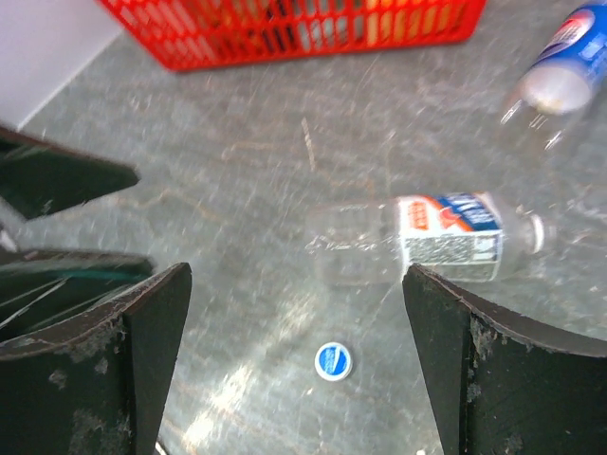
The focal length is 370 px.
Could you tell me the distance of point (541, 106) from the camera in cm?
33.2

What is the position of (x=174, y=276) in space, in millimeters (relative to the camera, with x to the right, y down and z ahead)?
(-46, 17, 132)

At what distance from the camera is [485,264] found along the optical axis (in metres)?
0.267

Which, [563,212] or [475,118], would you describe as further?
[475,118]

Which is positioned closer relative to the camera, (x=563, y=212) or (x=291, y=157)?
(x=563, y=212)

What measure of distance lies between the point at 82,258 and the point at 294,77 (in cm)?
35.2

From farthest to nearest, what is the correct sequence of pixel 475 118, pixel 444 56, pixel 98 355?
pixel 444 56, pixel 475 118, pixel 98 355

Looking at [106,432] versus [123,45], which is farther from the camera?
[123,45]

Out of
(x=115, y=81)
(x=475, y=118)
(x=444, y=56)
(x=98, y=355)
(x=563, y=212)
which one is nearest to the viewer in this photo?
(x=98, y=355)

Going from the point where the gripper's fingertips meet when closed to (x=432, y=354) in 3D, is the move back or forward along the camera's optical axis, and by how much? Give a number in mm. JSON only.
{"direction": "back", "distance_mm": 30}

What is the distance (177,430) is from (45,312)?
214mm

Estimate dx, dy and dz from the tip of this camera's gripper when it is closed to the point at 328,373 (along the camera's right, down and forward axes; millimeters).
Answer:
(24, 103, 157)

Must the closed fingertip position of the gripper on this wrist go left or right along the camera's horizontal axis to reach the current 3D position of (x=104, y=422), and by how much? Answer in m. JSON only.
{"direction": "left", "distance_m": 0.043}

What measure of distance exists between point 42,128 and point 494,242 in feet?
1.907

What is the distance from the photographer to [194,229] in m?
0.402

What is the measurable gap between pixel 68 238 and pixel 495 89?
19.89 inches

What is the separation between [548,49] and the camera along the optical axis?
0.329 meters

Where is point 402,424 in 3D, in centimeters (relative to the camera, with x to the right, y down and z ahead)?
(8.1, 15.7, 29.6)

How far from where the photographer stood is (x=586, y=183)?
33.1 centimetres

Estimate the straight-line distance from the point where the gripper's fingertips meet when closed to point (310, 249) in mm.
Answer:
216

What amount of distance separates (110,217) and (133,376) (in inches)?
15.11

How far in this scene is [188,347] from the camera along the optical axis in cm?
35.7

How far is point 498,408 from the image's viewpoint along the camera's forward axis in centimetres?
8.0

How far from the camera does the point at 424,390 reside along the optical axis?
0.988 feet

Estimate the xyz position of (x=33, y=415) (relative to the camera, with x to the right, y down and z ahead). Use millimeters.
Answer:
(-45, 32, 62)

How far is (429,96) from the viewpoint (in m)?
0.398

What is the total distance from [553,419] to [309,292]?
29.0 cm
